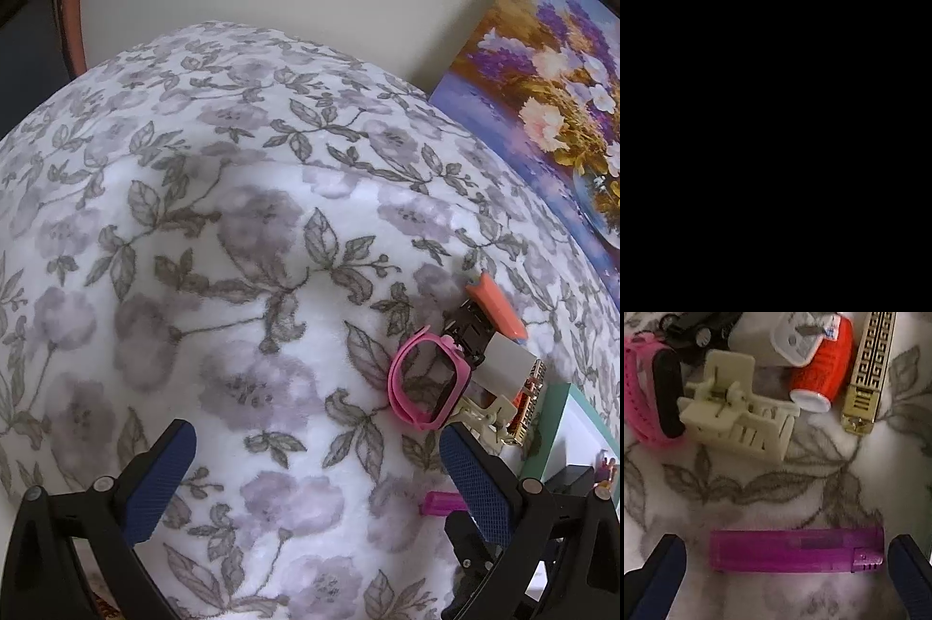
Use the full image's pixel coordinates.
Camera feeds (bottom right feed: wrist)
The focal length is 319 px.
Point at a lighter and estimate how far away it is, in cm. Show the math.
Location: (797, 551)
Endpoints: (796, 528), (797, 573)
Span in pixels = sqrt((797 - 796)**2 + (573 - 528)**2) = 45 px
Physical span ~ 2.0 cm
Distance from the camera = focal length * physical span / span in pixels = 319 * 2.0 / 45 = 14.2 cm
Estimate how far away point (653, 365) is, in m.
0.139
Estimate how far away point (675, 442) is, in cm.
16.8
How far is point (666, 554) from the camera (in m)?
0.098
